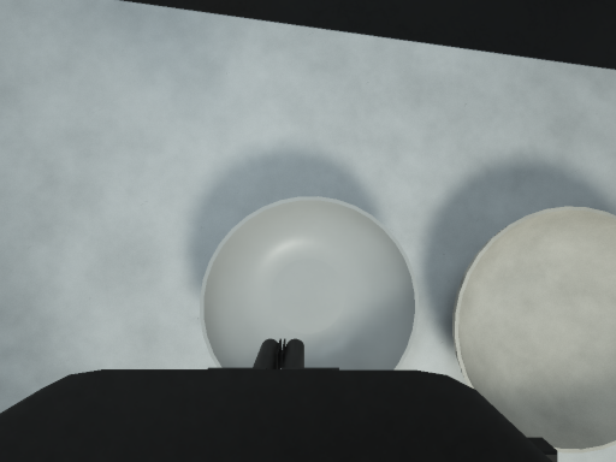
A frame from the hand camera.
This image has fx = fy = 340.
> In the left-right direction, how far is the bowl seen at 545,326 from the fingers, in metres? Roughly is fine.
Right: 0.24 metres.
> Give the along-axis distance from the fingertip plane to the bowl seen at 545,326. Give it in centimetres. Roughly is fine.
~17 centimetres.
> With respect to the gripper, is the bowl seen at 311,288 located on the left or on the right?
Right.
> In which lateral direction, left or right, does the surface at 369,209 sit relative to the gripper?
Right.
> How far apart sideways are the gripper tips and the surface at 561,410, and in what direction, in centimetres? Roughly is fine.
Right: 24 centimetres.
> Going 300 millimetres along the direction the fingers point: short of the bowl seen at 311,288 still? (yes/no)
No.
